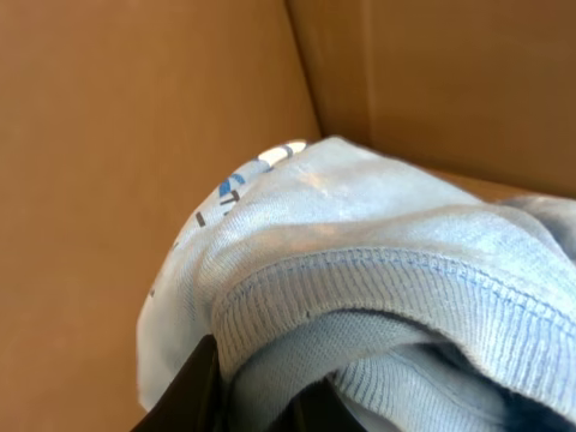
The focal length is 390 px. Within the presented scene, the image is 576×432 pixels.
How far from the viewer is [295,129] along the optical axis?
21.45 inches

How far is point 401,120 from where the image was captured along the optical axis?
0.496 meters

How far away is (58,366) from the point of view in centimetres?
27.5

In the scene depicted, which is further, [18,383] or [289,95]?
[289,95]

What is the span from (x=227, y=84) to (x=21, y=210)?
0.724ft

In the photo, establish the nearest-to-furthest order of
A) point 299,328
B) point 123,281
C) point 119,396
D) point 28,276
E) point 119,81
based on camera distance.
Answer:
point 299,328 → point 28,276 → point 119,81 → point 123,281 → point 119,396

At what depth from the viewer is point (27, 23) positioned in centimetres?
18.8

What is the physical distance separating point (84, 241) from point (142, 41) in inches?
5.76

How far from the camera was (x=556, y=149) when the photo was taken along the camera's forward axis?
43.4cm

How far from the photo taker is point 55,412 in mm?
285

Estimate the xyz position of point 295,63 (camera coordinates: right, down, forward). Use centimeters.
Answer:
(0.9, -18.9, 48.4)

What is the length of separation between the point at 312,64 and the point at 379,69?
94mm

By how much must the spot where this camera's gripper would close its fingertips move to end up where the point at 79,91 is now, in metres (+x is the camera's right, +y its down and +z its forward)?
(-0.118, -0.110, 0.133)

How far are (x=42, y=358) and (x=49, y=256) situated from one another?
0.079 metres

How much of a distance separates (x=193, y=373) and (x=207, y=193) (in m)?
0.331

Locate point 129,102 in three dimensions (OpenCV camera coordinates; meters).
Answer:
(-0.113, -0.081, 0.267)

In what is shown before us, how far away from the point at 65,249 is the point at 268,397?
233mm

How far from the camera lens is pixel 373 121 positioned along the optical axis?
0.523m

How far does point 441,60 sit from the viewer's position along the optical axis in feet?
1.270

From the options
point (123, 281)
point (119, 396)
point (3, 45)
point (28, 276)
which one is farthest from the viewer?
point (119, 396)

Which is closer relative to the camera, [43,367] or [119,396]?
[43,367]

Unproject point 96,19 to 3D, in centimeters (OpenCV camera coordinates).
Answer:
(-11.5, -11.9, 22.4)

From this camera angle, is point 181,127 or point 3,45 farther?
point 181,127

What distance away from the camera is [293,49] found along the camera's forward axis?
1.544 feet

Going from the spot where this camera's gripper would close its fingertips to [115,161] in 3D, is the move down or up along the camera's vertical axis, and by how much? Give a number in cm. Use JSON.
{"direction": "up", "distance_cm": 7.4}

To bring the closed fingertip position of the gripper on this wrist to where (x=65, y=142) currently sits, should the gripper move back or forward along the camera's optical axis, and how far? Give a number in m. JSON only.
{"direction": "forward", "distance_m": 0.133}

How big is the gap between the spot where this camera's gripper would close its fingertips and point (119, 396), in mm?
331
